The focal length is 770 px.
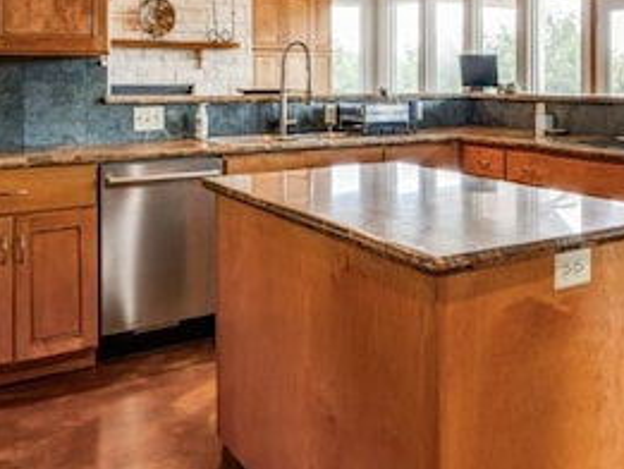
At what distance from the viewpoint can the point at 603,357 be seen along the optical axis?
1.58 m

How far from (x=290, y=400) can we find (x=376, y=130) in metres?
2.57

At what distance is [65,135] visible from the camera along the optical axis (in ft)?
12.0

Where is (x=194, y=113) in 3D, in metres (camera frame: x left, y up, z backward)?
(0.57, 0.62, -3.98)

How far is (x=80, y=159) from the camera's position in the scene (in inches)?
127

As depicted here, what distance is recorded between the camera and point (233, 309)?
2346 millimetres

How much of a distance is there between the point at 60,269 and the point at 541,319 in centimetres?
227

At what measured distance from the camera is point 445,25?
353 inches

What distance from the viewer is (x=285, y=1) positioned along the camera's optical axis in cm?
918

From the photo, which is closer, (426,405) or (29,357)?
(426,405)

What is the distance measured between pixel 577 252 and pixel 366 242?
43 cm

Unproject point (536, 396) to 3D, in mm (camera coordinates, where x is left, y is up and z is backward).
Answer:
(-446, -315, -1509)

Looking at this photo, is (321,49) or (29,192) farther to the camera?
(321,49)

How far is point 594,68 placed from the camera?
696cm

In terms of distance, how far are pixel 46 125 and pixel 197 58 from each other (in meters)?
4.72

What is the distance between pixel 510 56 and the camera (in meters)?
8.08

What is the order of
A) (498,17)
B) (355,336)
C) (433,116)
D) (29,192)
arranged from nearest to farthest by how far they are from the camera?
(355,336) → (29,192) → (433,116) → (498,17)

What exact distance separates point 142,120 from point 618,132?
2431 millimetres

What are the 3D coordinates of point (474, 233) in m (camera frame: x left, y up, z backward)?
(-0.33, 0.00, -1.52)

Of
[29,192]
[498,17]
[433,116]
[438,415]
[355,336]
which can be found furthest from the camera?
[498,17]

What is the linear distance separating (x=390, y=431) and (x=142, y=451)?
1.36 metres

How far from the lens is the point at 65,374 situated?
3406 mm

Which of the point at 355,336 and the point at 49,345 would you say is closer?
the point at 355,336
